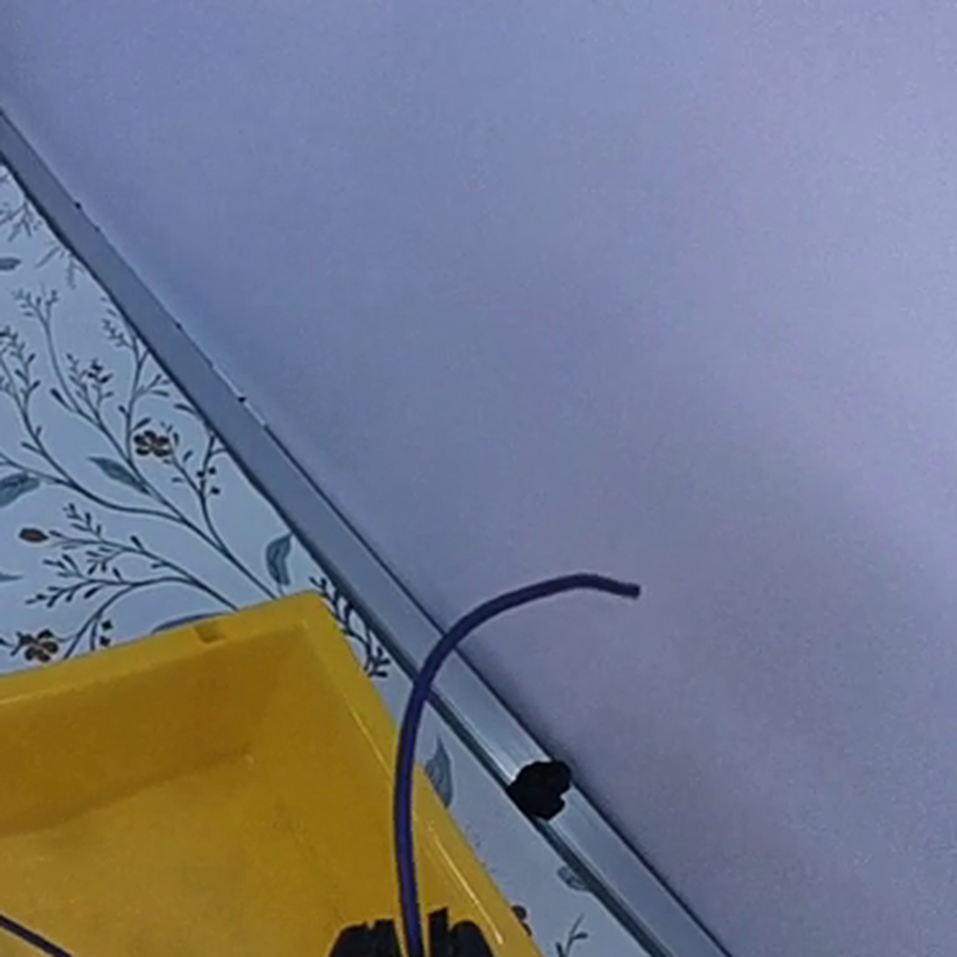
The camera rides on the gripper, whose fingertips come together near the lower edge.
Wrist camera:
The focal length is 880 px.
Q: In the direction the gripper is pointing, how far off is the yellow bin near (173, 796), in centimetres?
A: The yellow bin: 13.6 cm.
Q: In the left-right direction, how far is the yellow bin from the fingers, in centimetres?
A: 7.2 cm to the left to line up with the yellow bin.
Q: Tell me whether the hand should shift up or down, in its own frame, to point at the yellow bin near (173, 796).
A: In the gripper's frame, pointing straight at the yellow bin near (173, 796) requires the gripper to move down.
